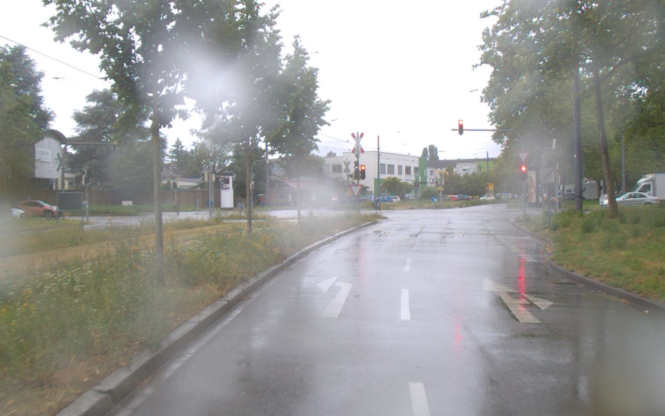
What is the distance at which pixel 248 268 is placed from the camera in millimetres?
11417

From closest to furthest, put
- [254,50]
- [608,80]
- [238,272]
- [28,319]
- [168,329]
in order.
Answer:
[28,319] < [168,329] < [238,272] < [254,50] < [608,80]

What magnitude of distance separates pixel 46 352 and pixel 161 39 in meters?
5.55

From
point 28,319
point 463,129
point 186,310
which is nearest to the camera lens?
point 28,319

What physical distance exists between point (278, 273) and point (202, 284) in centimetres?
330

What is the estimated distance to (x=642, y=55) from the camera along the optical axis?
27844mm

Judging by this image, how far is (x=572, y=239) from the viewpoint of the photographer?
20584 mm

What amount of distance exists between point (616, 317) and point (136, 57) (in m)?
7.53

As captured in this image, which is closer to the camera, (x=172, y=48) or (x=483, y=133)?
(x=172, y=48)

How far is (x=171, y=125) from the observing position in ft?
34.6

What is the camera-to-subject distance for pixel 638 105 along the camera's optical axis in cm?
4157

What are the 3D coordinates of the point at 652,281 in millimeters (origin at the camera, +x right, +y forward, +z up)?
(5138, 10954, -1121)

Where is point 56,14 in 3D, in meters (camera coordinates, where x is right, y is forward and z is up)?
(-4.13, 9.95, 2.76)

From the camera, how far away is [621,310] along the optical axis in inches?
368

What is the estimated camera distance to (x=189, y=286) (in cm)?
912

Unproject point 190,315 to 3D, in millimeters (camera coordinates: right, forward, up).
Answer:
(-1669, 7883, -1198)

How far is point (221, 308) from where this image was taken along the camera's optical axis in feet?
28.2

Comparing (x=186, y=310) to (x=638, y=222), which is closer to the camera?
(x=186, y=310)

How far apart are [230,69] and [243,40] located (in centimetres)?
110

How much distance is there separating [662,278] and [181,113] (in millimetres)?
8068

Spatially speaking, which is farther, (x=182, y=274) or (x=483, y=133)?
(x=483, y=133)

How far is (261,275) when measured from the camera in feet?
39.8

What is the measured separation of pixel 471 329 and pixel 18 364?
16.2 ft
